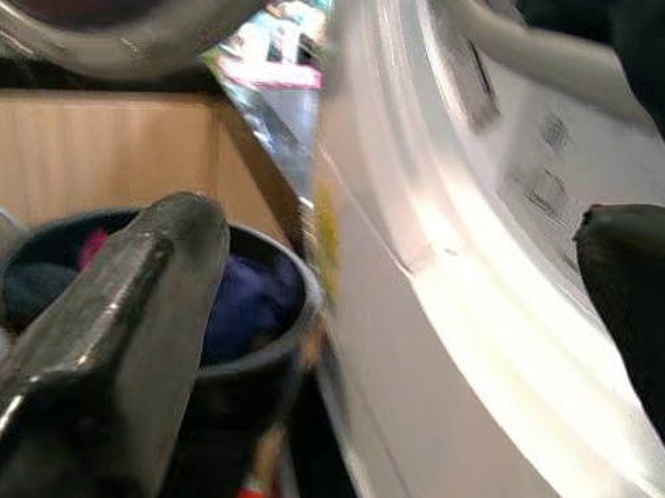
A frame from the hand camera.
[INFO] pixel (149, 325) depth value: 6.6 cm.
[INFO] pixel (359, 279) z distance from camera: 29.0 cm.
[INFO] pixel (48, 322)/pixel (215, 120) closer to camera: Pixel (48, 322).
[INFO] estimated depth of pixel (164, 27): 33.0 cm.
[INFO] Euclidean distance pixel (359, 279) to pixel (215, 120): 82.2 cm.
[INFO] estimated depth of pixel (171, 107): 99.7 cm.
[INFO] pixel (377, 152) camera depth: 27.1 cm.
